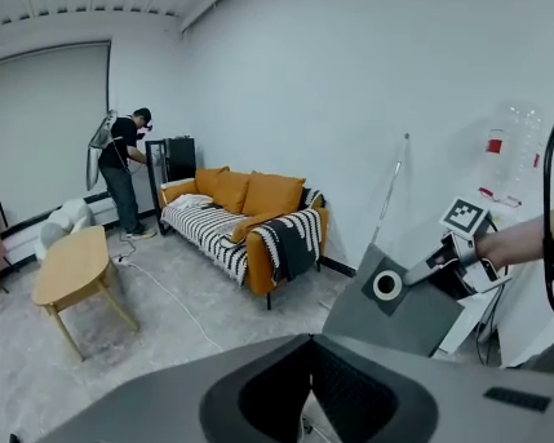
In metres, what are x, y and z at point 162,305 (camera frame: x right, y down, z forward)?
(-0.816, 0.559, 1.215)

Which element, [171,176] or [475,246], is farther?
[171,176]

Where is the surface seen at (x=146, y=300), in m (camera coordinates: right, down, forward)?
(-0.969, 0.544, 1.255)

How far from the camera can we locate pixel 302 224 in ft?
3.767

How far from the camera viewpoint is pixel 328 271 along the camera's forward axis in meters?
1.535

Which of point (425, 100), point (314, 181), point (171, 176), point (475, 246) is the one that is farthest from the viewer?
point (171, 176)

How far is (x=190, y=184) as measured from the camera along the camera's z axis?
2120 millimetres

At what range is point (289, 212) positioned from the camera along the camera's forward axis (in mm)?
1340

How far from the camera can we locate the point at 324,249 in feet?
5.091

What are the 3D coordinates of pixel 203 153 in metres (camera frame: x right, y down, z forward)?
(-0.998, -0.924, 2.574)

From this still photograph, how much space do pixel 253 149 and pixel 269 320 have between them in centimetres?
149.2

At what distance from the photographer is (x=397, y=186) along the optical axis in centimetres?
103.3

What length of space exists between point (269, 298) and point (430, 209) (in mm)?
1120

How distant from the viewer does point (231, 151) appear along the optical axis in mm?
2095

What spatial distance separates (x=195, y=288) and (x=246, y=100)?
5.599ft

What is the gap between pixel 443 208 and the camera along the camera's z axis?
0.861 meters

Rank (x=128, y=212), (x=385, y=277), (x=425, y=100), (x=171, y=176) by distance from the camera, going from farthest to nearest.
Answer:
(x=171, y=176) > (x=128, y=212) > (x=425, y=100) > (x=385, y=277)

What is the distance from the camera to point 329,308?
3.776 feet

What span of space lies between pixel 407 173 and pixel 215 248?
127.9 cm

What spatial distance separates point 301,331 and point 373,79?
1564mm

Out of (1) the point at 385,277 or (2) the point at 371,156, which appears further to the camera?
(2) the point at 371,156

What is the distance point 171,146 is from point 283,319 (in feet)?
7.370

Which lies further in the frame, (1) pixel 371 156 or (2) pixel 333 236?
(2) pixel 333 236
